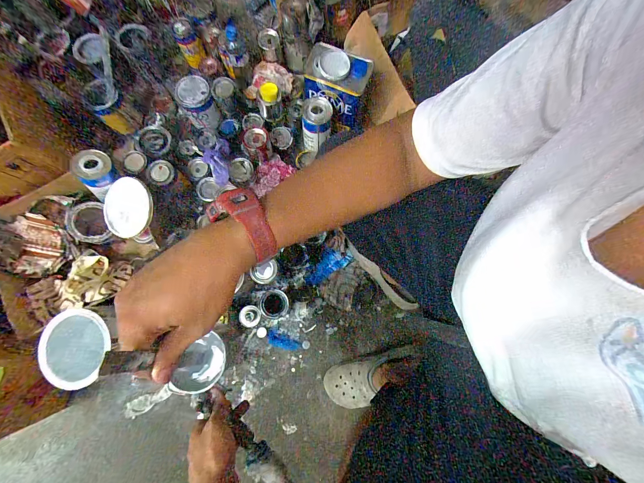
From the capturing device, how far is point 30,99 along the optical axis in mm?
738

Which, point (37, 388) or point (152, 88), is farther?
point (152, 88)

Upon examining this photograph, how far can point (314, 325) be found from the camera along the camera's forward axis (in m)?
0.796

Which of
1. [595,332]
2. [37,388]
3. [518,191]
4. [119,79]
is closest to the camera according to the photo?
[595,332]

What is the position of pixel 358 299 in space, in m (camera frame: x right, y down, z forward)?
(0.107, 0.172, 0.809)

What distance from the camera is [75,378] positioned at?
23.14 inches

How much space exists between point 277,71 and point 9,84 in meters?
0.698

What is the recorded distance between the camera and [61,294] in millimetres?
719

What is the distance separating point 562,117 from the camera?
0.211 meters

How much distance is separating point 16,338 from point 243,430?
0.643m

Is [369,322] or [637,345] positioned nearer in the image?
[637,345]

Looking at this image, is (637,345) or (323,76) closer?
(637,345)

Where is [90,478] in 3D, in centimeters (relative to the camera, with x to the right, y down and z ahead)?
(-57.5, 58.9, 67.9)

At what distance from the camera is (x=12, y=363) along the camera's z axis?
0.624m

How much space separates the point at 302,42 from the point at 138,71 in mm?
496

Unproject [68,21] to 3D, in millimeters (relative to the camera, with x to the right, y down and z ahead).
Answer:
(-761, -657, 822)

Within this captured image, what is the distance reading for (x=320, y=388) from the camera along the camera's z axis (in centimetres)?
76.5

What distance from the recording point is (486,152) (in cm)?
25.6

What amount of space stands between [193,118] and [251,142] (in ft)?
0.737

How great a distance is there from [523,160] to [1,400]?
1.029 meters

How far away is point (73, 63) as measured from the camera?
0.790m

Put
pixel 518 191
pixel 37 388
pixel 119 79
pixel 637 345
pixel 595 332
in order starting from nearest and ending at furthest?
1. pixel 637 345
2. pixel 595 332
3. pixel 518 191
4. pixel 37 388
5. pixel 119 79

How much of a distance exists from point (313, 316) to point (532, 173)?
65.6cm
